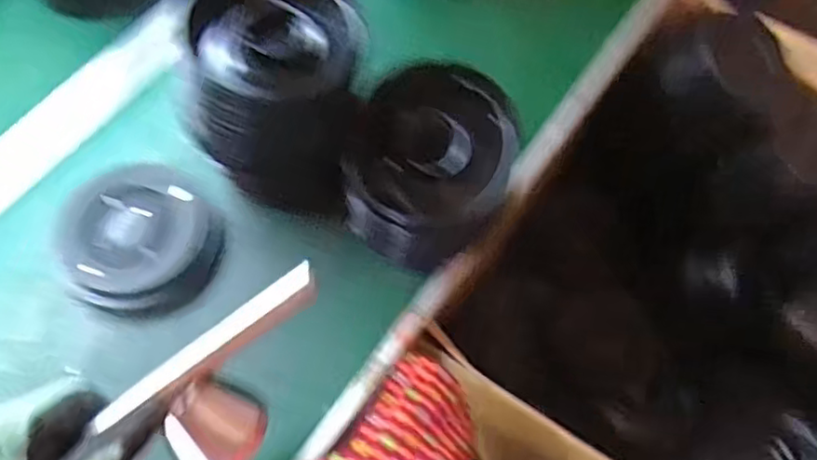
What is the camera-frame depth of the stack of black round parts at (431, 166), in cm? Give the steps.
Opposite edges: (427, 60), (427, 273)
Real size parallel to the image plane ≈ 16.1 cm
Size in pixels = 273 − 60 = 213 px
Focal length ≈ 660 px
Depth = focal length × real size / size in pixels = 660 × 16.1 / 213 = 49.9 cm
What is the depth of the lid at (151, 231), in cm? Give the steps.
Opposite edges: (57, 240), (226, 240)
Real size parallel to the image plane ≈ 13.1 cm
Size in pixels = 226 − 57 = 169 px
Depth = focal length × real size / size in pixels = 660 × 13.1 / 169 = 51.2 cm
